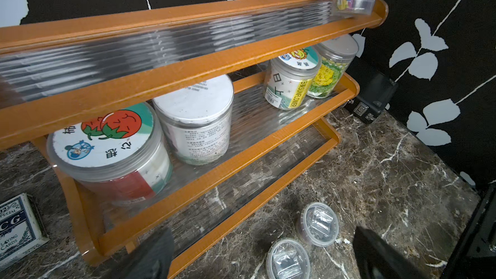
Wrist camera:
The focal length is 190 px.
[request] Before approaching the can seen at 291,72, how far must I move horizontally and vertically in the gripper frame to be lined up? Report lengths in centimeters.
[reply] right: 4.2, up: 3.4
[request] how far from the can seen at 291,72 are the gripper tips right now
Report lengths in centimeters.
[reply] 23.6
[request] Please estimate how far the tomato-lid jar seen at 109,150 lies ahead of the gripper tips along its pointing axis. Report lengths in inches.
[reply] 2.9
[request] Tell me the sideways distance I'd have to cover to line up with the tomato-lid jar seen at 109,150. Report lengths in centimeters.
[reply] left: 13.1
